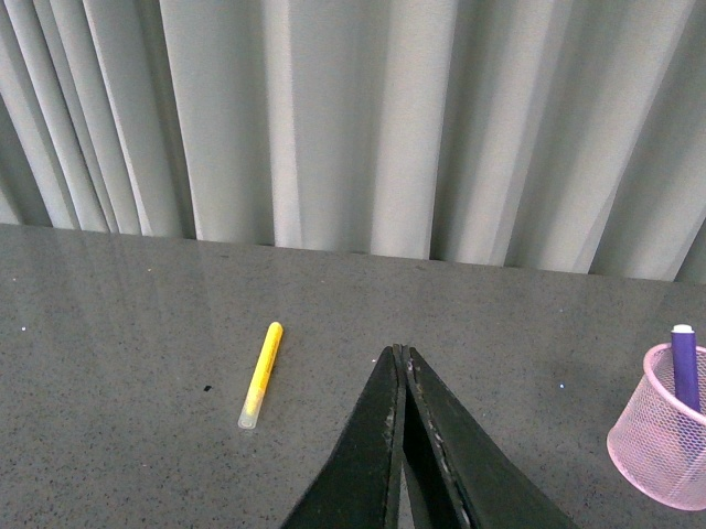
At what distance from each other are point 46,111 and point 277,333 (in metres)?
0.429

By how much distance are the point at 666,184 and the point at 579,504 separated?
0.452 meters

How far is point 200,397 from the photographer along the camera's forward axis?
41.3 centimetres

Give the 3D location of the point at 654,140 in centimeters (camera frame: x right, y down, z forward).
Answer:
(39.3, -17.1, 56.9)

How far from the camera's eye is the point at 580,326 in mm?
538

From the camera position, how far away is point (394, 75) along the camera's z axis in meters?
0.534

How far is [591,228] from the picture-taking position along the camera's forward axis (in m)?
0.607

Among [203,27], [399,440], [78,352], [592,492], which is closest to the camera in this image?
[399,440]

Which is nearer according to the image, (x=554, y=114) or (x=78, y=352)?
(x=78, y=352)

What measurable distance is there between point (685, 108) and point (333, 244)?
1.601 feet

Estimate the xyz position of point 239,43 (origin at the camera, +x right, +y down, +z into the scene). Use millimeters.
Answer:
(-139, -280, 537)

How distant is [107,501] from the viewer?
0.321 metres

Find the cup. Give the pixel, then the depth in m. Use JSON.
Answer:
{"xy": [662, 441], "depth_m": 0.324}

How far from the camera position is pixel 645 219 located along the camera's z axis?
24.15 inches

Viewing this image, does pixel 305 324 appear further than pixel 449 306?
No

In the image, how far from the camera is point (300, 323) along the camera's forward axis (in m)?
0.518

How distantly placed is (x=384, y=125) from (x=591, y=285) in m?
0.371

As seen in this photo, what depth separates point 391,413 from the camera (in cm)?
7.5
